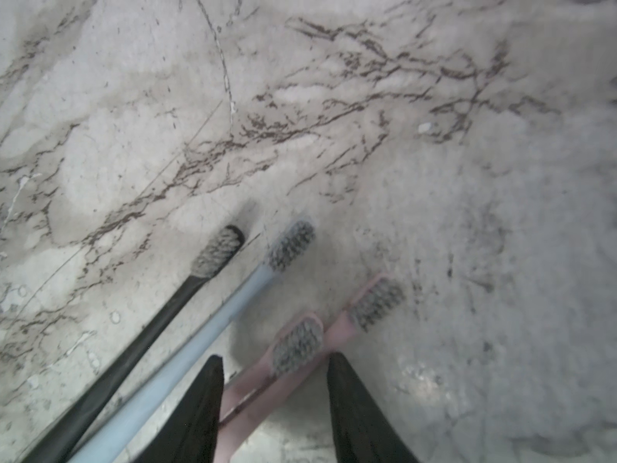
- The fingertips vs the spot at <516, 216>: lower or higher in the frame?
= lower
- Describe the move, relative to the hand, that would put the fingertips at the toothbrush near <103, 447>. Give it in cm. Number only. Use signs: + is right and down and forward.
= (-7.4, 4.1, -0.4)
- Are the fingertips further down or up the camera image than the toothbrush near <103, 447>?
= up
